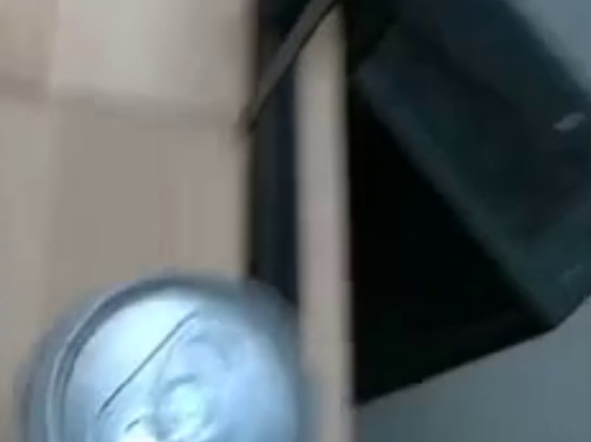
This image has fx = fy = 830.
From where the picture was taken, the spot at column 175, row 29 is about 39.4 cm away.
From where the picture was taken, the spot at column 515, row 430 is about 134.1 cm away.
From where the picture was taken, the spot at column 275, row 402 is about 17.2 cm away.
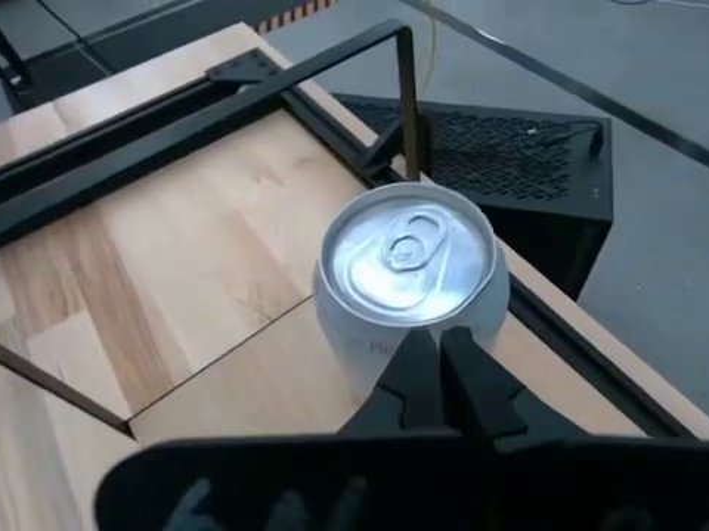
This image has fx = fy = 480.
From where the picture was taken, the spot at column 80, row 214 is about 42.5 cm away.
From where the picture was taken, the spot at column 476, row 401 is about 6.9 cm away.
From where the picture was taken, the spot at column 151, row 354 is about 33.5 cm away.
